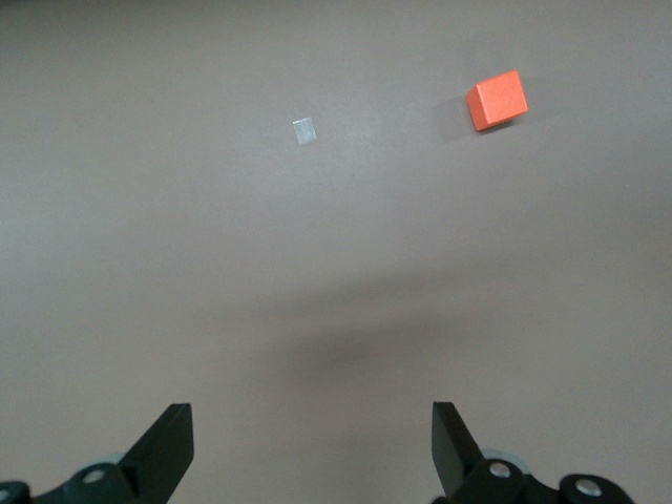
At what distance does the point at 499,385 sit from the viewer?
0.56 metres

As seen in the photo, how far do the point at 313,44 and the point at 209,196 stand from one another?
0.783ft

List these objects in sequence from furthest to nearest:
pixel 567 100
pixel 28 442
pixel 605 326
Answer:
pixel 28 442, pixel 605 326, pixel 567 100

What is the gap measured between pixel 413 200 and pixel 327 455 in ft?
1.25

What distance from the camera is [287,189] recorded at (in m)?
0.54

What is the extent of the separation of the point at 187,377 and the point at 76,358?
16.4 cm

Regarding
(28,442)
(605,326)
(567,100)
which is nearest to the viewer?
(567,100)

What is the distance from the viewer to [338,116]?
0.53 meters

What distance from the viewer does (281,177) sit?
21.21 inches

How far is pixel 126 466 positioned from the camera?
0.11 m

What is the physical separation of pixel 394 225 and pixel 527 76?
9.95 inches

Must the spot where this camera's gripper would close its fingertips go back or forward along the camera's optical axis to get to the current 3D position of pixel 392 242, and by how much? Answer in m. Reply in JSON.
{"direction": "forward", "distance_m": 0.380}

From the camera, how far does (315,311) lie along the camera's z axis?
1.836ft

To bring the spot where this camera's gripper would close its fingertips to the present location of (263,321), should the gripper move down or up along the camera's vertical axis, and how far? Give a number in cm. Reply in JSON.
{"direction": "down", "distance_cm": 2.8}

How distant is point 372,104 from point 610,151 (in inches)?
12.37

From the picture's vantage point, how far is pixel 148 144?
1.767 feet

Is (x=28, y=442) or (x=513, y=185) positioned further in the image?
(x=28, y=442)

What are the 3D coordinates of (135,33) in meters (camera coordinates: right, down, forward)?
(-0.263, -0.289, 0.522)

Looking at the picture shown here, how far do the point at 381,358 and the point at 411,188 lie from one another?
236mm

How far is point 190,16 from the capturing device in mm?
517

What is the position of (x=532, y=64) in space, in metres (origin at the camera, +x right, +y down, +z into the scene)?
(0.245, -0.243, 0.512)

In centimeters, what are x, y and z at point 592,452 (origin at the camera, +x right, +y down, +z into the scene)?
(35.9, 27.7, 57.1)

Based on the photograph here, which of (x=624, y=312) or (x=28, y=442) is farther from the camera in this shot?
(x=28, y=442)

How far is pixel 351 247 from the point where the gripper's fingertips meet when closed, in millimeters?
391

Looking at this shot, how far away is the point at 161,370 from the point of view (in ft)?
1.90

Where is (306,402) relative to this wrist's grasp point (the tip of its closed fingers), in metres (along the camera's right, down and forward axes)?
(-0.037, 0.145, 0.412)
